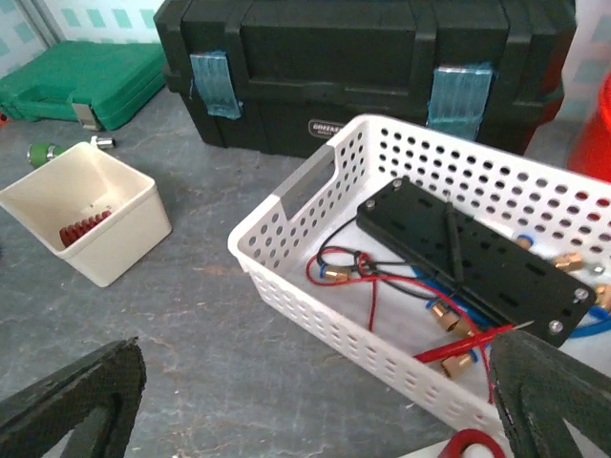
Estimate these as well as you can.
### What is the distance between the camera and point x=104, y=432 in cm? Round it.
8

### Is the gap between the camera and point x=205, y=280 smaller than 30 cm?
no

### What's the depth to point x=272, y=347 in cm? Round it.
31

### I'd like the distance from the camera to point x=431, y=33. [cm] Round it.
30

